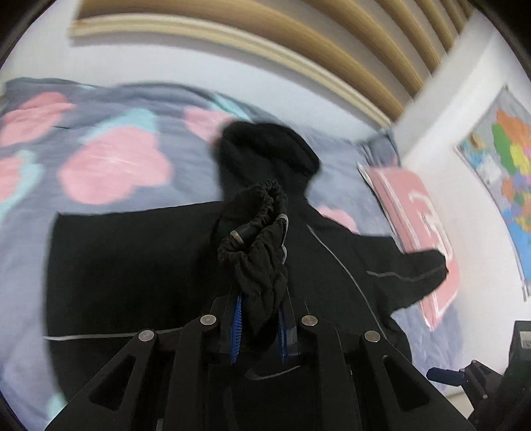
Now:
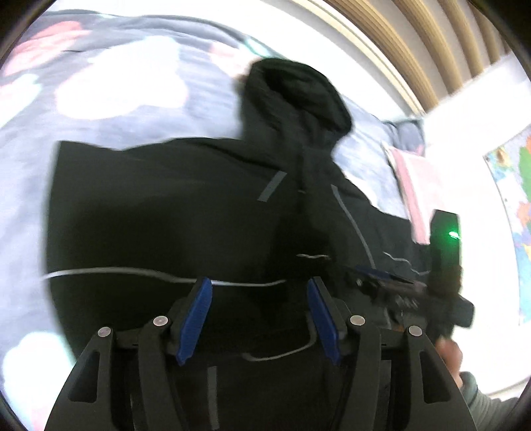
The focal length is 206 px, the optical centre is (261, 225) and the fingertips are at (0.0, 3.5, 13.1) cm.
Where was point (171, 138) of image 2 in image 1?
[160, 208]
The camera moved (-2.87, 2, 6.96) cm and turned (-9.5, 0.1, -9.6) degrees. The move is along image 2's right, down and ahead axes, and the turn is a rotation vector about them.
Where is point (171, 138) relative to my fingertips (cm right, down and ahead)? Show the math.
In image 1: (160, 208)
Lens distortion: too large to triangulate
Depth ≈ 23.9 cm
Right of the camera ≈ -12.0 cm
Down from the camera ≈ -11.6 cm
From the fingertips = (right, down, depth) - fingertips = (-12.0, -11.6, 23.9) - (0.0, 3.5, 13.1) = (-12.0, -15.1, 10.8) cm
Between the fingers? no
